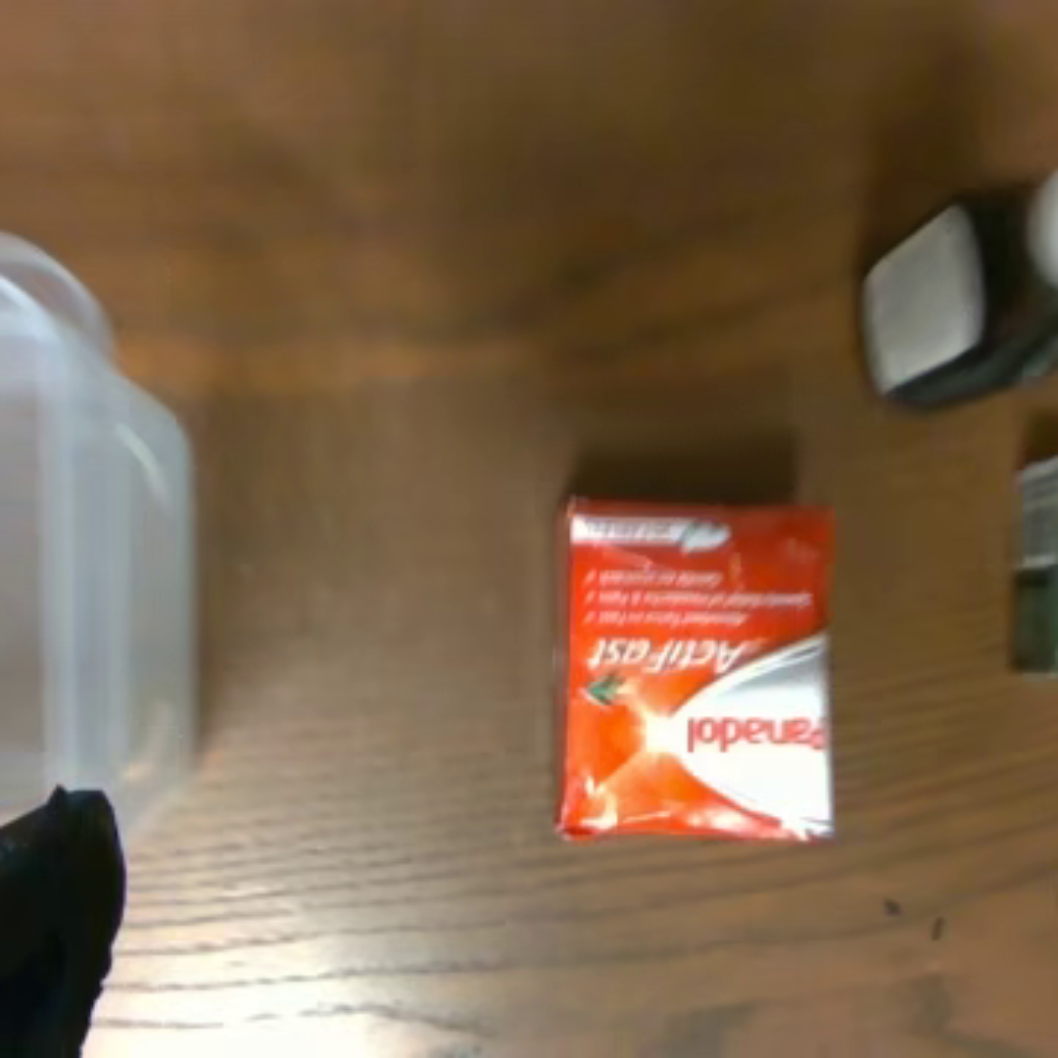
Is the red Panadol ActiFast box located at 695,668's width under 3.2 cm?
no
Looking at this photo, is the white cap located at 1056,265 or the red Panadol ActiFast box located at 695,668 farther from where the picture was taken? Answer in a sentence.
Given the white cap located at 1056,265 and the red Panadol ActiFast box located at 695,668, the farther one from the lens is the red Panadol ActiFast box.
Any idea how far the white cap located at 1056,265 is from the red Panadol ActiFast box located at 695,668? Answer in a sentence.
The distance separating the white cap located at 1056,265 and the red Panadol ActiFast box located at 695,668 is roughly 12.2 cm.
